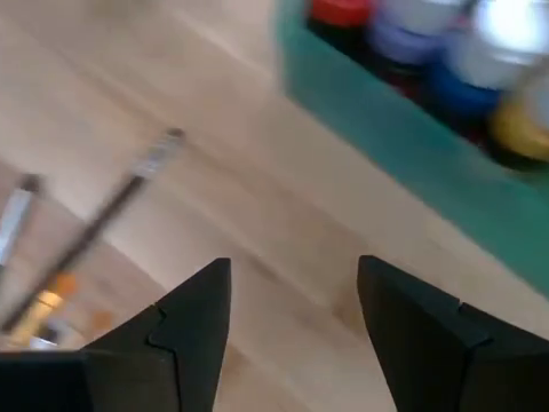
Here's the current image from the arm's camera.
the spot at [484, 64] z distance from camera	0.140 m
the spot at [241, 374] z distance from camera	0.188 m
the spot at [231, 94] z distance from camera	0.229 m
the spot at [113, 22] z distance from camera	0.236 m
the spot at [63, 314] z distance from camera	0.189 m
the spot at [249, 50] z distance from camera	0.238 m
